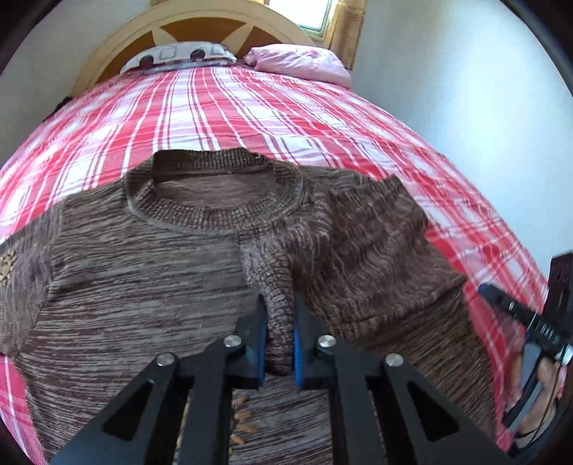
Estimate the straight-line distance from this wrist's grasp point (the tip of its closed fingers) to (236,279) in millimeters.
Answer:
37

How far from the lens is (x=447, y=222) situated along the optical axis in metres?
0.263

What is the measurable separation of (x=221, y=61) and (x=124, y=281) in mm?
1208

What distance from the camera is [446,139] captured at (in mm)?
1106

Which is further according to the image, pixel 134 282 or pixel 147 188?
pixel 147 188

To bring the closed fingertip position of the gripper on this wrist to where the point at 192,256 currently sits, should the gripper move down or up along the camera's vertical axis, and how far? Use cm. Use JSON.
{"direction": "up", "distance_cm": 2.5}

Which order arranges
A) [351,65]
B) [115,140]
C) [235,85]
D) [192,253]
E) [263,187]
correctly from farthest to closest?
[351,65], [235,85], [115,140], [263,187], [192,253]

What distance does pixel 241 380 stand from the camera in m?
0.062

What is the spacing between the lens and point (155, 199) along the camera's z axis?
180 millimetres

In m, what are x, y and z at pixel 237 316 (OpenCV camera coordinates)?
(-0.027, 0.047, 0.133)

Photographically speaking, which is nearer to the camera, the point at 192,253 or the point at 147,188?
the point at 192,253

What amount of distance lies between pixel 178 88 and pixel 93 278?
63.9 cm

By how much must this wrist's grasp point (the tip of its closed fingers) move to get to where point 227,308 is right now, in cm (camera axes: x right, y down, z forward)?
(-3.4, 0.7, 0.5)

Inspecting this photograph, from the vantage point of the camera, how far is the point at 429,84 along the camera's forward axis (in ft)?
3.478

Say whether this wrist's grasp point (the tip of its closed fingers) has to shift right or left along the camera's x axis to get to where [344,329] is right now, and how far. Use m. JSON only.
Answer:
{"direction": "right", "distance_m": 0.042}

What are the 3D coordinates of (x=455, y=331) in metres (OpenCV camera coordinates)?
(0.161, 0.080, 0.140)

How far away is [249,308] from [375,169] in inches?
11.39

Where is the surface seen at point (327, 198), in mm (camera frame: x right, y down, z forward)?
(46, -43, 204)

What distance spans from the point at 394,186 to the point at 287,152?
15.0 centimetres

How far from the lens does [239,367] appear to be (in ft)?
0.215

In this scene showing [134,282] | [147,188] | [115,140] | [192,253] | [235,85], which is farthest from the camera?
[235,85]

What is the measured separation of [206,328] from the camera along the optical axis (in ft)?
0.409

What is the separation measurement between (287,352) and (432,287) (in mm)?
146

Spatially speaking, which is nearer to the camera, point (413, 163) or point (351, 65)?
point (413, 163)

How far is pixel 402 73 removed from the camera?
4.097 feet

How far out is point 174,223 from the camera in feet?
0.556

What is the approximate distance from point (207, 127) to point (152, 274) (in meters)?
0.273
